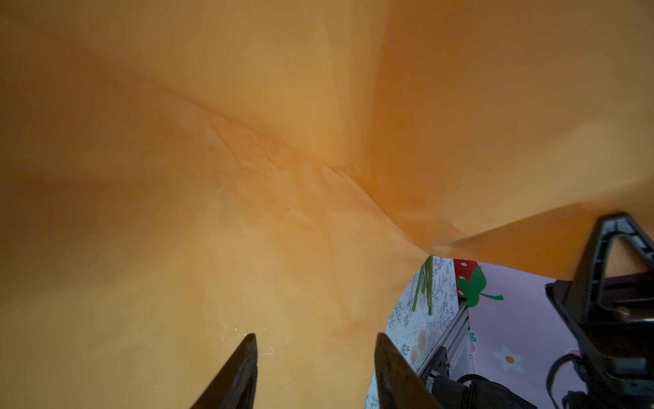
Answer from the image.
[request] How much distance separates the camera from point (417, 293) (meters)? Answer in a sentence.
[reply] The depth of point (417, 293) is 0.427m.
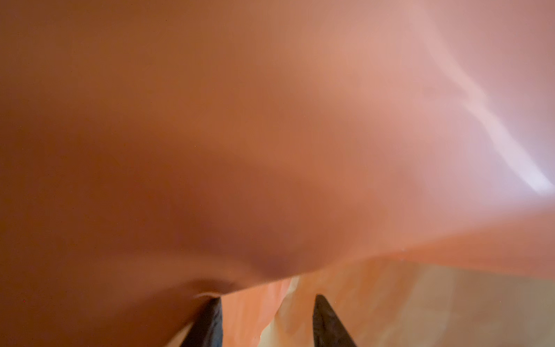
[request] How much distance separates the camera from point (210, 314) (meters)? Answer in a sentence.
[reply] The depth of point (210, 314) is 0.080m.
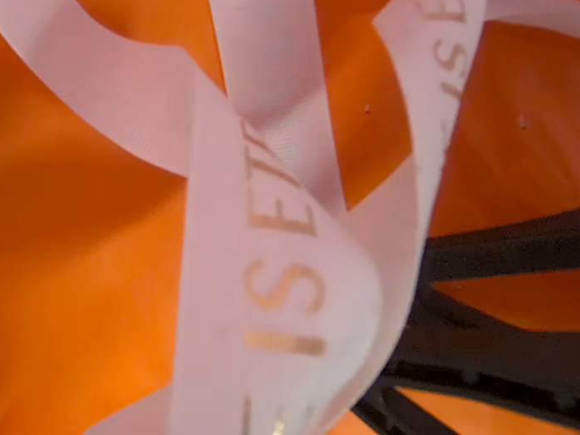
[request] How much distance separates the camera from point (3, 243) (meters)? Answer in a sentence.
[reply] The depth of point (3, 243) is 0.118m.
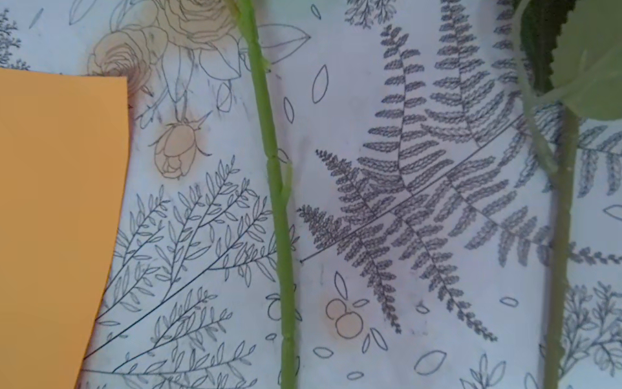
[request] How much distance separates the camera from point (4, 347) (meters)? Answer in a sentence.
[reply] The depth of point (4, 347) is 0.154m.
